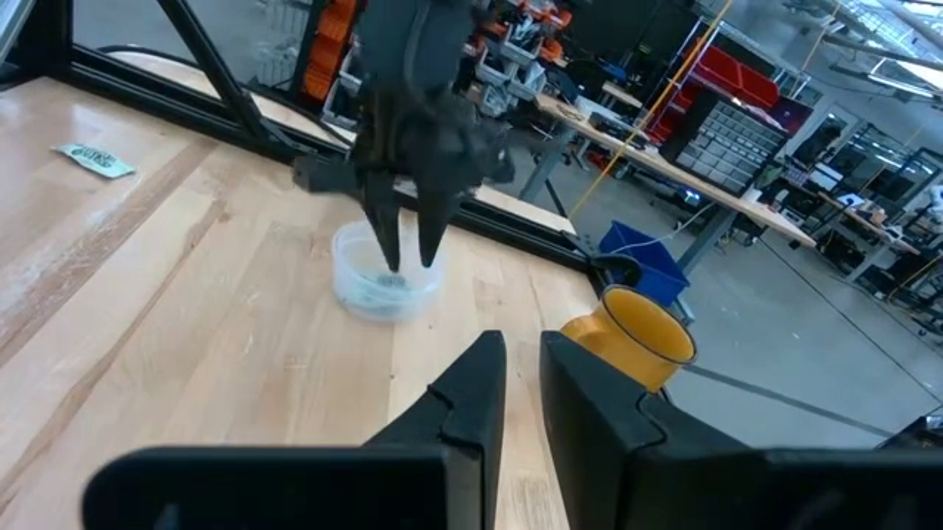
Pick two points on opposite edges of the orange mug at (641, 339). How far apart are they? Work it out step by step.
Actual size ≈ 9.3 cm
Edges: (595, 309), (681, 365)
Apparent size = √((681 − 595)² + (365 − 309)²) = 103 px
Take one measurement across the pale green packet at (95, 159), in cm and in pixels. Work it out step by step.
Actual size ≈ 6.2 cm
Edges: (65, 144), (125, 174)
Apparent size = √((125 − 65)² + (174 − 144)²) = 67 px
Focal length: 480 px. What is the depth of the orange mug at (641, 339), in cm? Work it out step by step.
Distance from the camera = focal length × actual size ÷ apparent size = 480 × 9.3 ÷ 103 = 43.3 cm
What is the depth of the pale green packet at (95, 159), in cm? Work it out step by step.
Distance from the camera = focal length × actual size ÷ apparent size = 480 × 6.2 ÷ 67 = 44.4 cm
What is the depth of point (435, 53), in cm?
28.7
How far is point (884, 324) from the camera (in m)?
4.74
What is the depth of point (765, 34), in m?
4.91
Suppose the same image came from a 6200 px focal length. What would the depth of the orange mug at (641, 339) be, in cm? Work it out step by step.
Distance from the camera = focal length × actual size ÷ apparent size = 6200 × 9.3 ÷ 103 = 559.8 cm
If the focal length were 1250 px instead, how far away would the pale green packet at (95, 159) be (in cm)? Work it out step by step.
Distance from the camera = focal length × actual size ÷ apparent size = 1250 × 6.2 ÷ 67 = 115.7 cm
